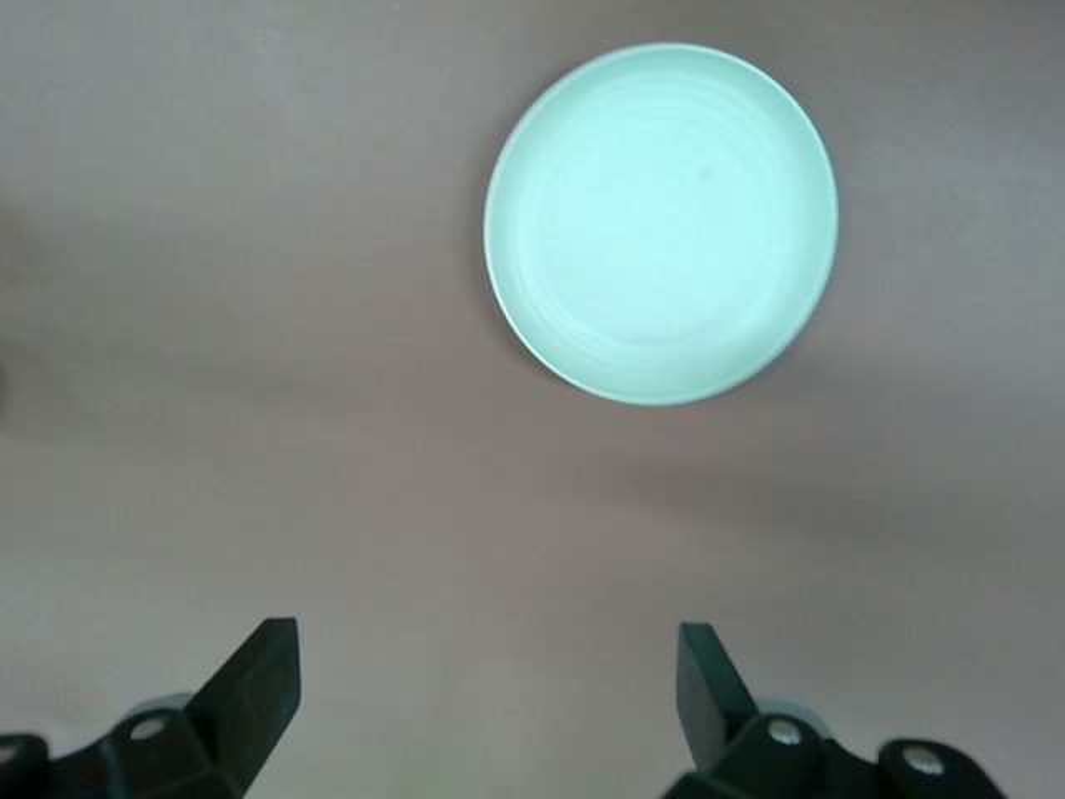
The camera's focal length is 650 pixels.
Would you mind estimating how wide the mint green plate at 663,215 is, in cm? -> 22.6 cm
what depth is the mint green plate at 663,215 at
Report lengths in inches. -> 17.0 in
